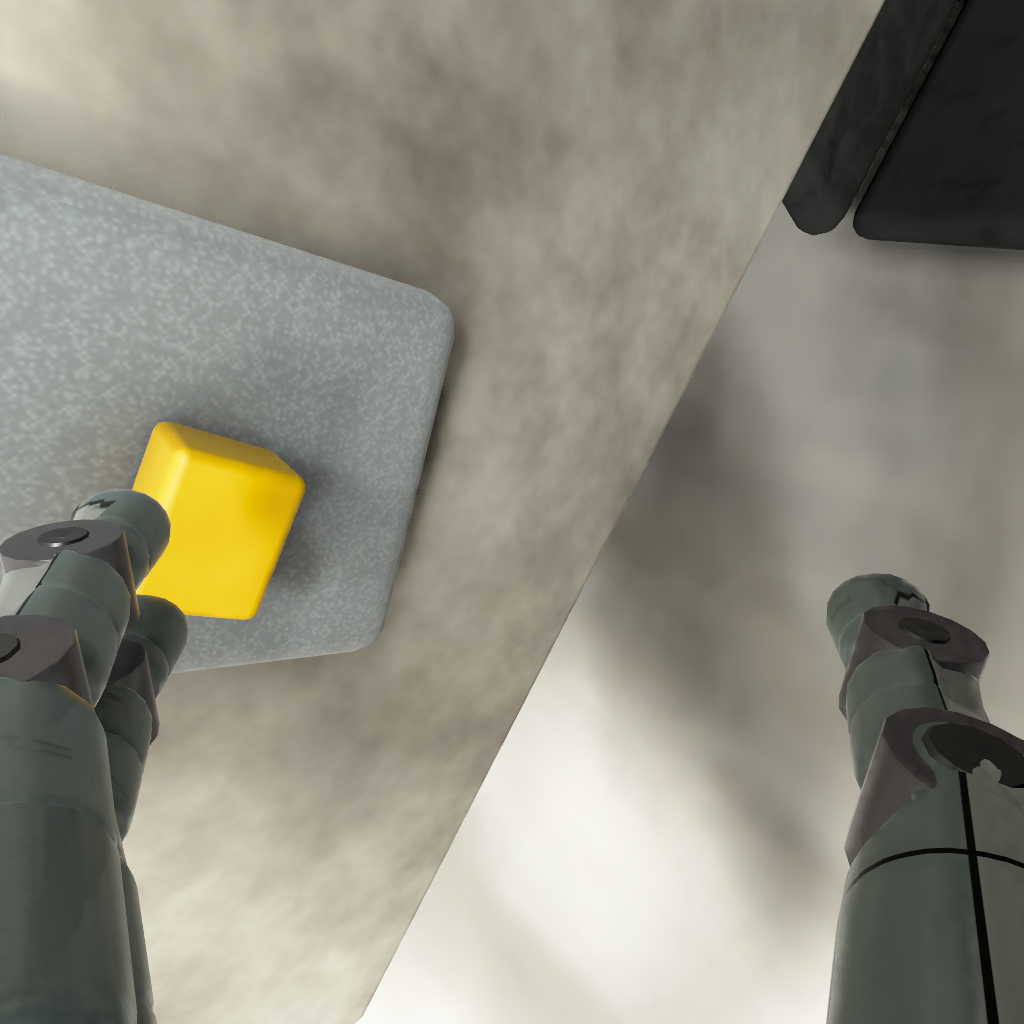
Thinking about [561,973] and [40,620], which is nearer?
[40,620]

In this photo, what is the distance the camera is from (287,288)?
7.82 inches

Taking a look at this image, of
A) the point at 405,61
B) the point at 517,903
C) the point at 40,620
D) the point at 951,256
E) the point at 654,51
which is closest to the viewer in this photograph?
the point at 40,620

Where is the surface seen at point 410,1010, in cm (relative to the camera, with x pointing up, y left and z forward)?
(-96.5, 19.7, 120.0)

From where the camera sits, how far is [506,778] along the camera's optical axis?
46.98 inches

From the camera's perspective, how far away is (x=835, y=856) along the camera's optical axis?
2.647ft

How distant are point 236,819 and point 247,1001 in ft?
0.465

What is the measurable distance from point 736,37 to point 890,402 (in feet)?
2.455

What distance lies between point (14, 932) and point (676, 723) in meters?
1.049

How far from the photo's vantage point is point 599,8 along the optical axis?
26.0 cm

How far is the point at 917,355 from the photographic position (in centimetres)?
90.1

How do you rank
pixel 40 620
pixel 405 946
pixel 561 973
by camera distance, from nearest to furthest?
pixel 40 620 < pixel 561 973 < pixel 405 946

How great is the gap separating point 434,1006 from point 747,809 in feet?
2.457

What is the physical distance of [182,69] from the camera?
7.32 inches

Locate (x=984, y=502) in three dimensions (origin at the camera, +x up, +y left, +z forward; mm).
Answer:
(12, -610, 800)

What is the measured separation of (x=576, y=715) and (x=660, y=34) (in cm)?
102.9

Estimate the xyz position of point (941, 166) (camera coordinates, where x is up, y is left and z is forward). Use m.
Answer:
(0.492, -0.612, 0.883)

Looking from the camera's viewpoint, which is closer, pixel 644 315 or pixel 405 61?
pixel 405 61

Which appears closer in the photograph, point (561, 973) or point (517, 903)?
point (561, 973)

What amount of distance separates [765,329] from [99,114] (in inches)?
42.42

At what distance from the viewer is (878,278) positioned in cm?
96.9

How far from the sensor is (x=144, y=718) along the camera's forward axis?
0.101 metres

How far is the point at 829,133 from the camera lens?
0.862 metres
